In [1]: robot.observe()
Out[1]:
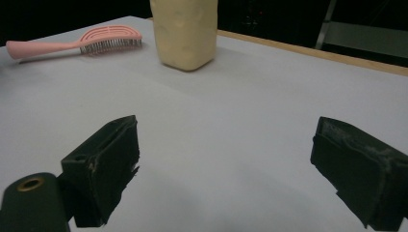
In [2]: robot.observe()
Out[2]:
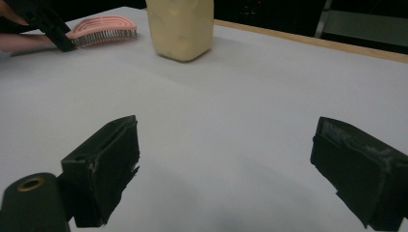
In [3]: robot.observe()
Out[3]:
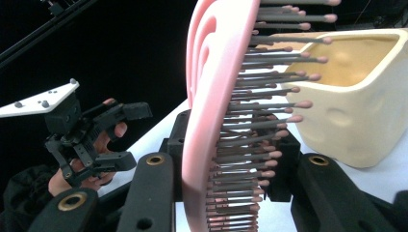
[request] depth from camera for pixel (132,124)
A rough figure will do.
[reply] 118 cm
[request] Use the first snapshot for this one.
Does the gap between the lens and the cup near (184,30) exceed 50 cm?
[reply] no
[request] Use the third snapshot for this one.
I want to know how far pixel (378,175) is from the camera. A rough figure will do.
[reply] 20 cm
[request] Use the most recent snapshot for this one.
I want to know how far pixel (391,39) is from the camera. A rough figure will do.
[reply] 18 cm
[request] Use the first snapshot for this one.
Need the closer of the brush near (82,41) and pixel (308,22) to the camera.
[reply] the brush near (82,41)
